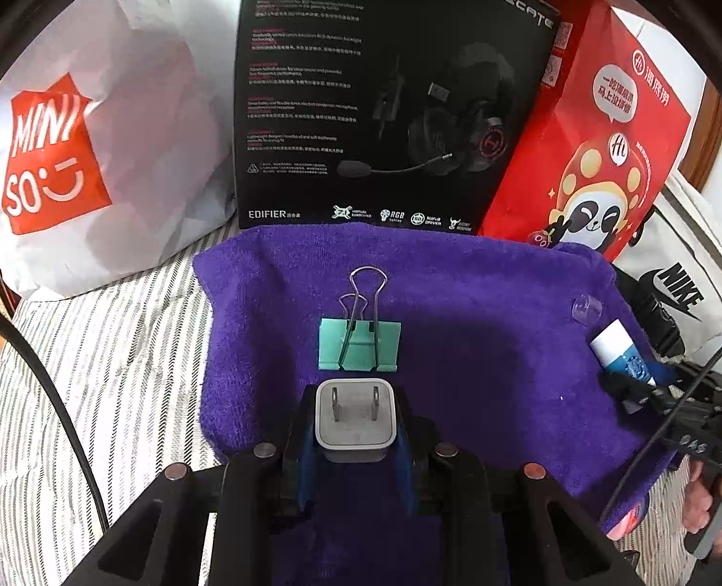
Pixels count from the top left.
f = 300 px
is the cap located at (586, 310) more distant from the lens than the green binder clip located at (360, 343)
yes

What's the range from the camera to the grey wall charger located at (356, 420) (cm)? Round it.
9 centimeters

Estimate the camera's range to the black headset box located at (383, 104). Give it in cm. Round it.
16 centimeters

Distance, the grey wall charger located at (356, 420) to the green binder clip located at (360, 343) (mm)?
56 millimeters

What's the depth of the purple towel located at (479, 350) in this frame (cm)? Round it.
17 centimeters

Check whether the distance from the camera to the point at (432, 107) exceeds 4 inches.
yes

